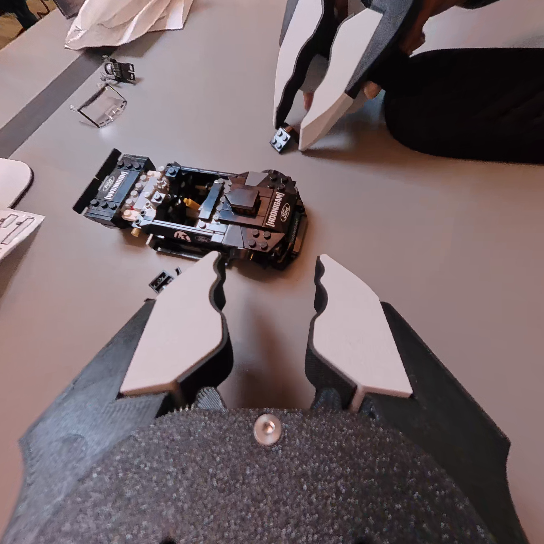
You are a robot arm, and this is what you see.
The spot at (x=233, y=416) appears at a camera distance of 5.1 cm.
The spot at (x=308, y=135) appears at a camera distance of 19.5 cm.
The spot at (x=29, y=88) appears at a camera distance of 29.4 cm.
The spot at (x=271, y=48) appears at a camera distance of 28.4 cm.
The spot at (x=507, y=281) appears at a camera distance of 15.4 cm.
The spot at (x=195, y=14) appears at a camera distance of 33.3 cm.
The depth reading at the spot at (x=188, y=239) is 16.3 cm.
